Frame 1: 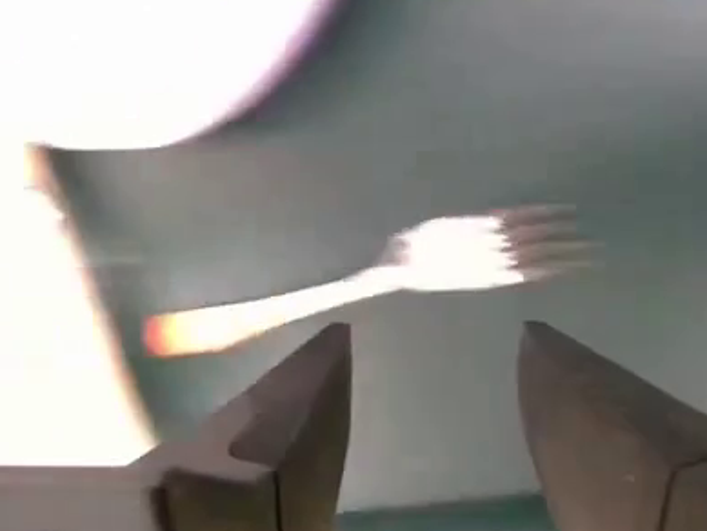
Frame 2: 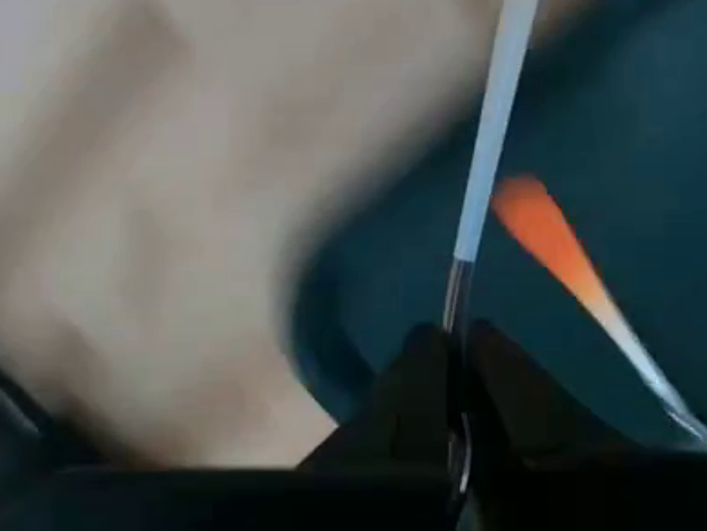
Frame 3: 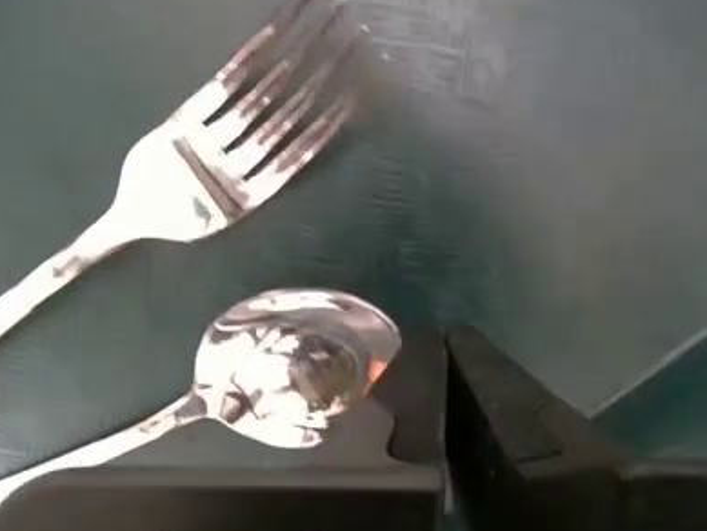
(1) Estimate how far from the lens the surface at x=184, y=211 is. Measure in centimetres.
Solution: 13.4 centimeters
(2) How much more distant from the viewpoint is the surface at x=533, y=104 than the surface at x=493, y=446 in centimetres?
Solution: 5.6 centimeters
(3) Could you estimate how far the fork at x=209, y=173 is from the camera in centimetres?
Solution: 13.2 centimeters
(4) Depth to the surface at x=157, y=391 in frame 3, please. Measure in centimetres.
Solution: 14.2 centimeters
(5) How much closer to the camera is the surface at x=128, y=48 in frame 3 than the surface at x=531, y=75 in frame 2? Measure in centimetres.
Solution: 6.9 centimeters
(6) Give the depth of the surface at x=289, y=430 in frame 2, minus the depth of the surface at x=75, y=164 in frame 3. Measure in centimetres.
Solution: 16.1 centimeters
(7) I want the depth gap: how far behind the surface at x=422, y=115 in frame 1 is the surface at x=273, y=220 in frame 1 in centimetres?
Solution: 4.1 centimeters
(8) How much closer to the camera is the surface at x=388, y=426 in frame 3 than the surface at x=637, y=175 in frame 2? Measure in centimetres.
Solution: 14.6 centimeters
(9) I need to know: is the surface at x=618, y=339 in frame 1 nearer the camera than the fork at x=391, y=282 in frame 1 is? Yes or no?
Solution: yes
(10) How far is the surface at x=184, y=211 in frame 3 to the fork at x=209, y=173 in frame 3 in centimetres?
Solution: 1.1 centimeters
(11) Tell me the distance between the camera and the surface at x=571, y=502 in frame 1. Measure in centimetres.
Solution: 8.2 centimeters
